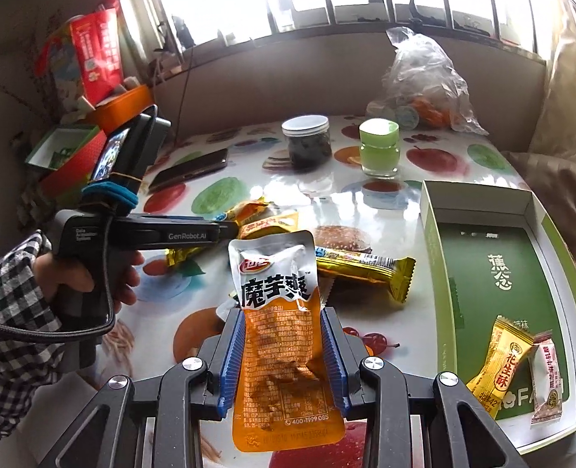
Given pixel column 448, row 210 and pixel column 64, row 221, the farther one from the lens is pixel column 448, row 210.
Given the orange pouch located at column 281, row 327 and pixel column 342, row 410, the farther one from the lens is the orange pouch located at column 281, row 327.
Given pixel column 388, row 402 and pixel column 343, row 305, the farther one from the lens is pixel column 343, row 305.
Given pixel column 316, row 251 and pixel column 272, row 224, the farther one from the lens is pixel column 272, row 224.
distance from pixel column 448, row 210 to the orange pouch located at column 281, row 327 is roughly 22.0 cm
